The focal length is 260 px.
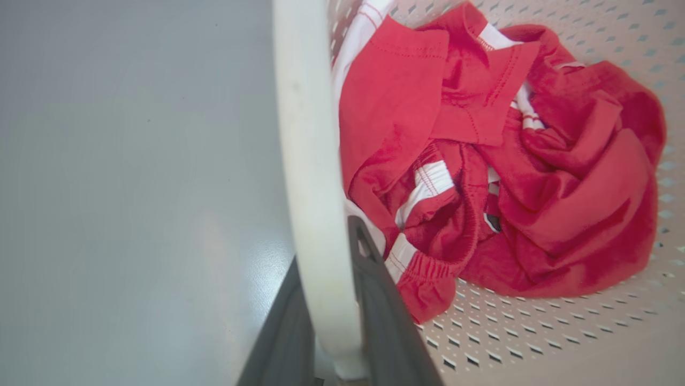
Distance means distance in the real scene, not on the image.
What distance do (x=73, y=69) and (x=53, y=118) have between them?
6.4 centimetres

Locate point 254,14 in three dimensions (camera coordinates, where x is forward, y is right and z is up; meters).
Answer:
(0.305, -0.104, 0.228)

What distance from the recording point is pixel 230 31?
0.987ft

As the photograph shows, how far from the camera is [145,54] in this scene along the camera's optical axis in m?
0.298

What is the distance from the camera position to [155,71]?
0.966ft

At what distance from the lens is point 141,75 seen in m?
0.294

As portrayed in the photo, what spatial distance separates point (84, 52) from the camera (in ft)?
0.966

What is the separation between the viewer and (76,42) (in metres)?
0.293

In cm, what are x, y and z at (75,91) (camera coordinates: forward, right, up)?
(28.6, -30.7, 13.2)

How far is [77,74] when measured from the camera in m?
0.290

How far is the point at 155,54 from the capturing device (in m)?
0.298

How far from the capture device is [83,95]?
28.6 cm

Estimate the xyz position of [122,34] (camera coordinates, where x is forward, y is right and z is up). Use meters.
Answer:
(0.302, -0.267, 0.209)
